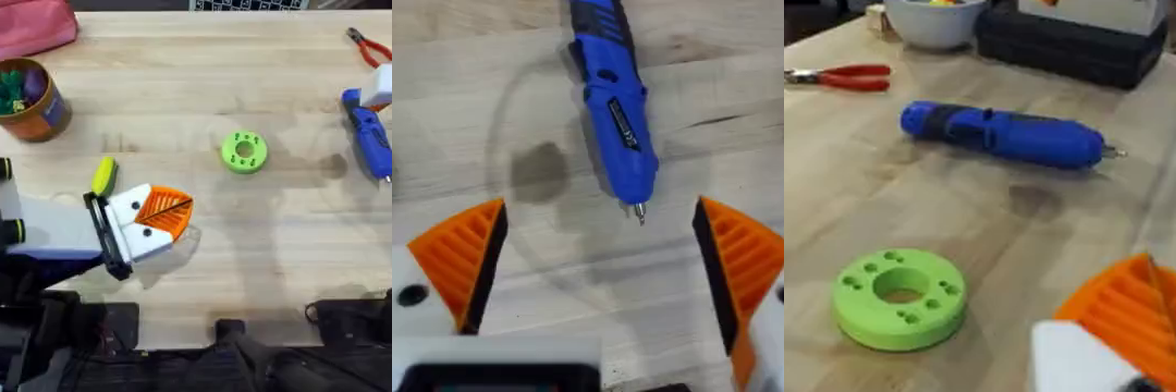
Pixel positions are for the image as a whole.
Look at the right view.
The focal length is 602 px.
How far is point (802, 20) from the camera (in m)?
1.199
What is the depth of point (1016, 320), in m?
0.412
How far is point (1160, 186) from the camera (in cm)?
57.9
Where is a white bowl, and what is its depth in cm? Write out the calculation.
Position in the image: (935, 10)
Edge pixels: (885, 10), (977, 17)
Apparent size = √((977 − 885)² + (17 − 10)²) = 92 px
Physical size ≈ 12.2 cm
Depth = focal length × physical size / apparent size = 602 × 12.2 / 92 = 79.8 cm
